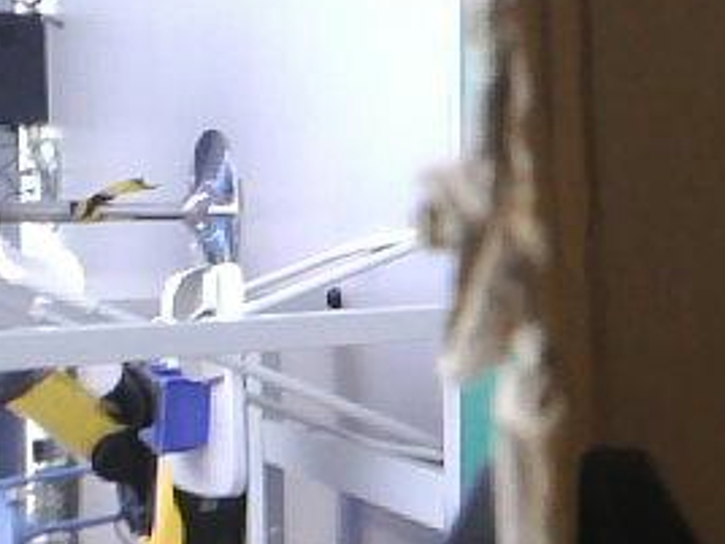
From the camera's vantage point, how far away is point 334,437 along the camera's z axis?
8.146ft

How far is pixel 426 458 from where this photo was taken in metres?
2.210

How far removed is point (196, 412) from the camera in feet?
8.790

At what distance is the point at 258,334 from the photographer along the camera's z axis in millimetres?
1846

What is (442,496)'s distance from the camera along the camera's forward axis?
6.815 ft
